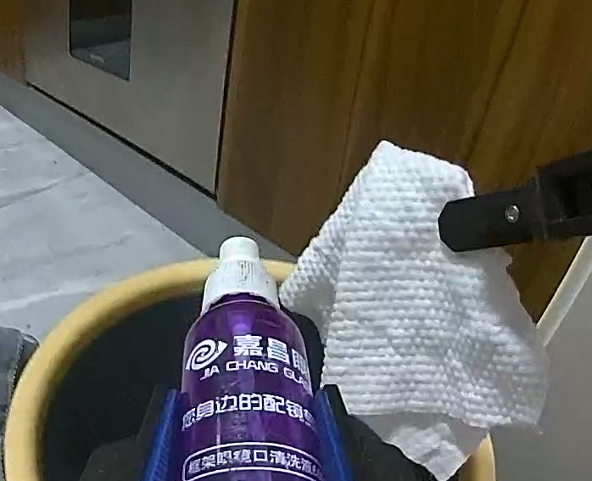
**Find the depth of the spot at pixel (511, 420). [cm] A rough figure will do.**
18 cm

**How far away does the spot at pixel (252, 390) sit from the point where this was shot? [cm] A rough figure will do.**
10 cm

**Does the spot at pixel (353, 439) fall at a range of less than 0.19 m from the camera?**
yes

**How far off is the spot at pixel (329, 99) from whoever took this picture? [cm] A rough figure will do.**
52 cm

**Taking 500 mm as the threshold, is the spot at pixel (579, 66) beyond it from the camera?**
no

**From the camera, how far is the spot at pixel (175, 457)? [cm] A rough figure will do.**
10 cm

